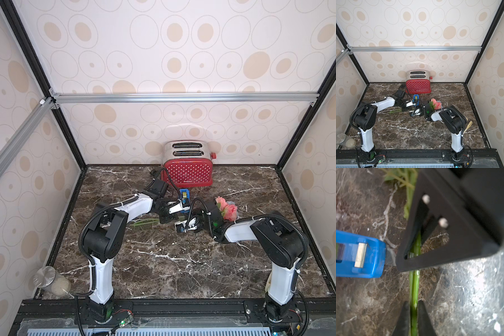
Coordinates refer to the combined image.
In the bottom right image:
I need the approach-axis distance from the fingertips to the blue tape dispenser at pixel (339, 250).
Approx. 1.6 in

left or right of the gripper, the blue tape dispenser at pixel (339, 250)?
Left

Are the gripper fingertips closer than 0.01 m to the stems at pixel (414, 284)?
No

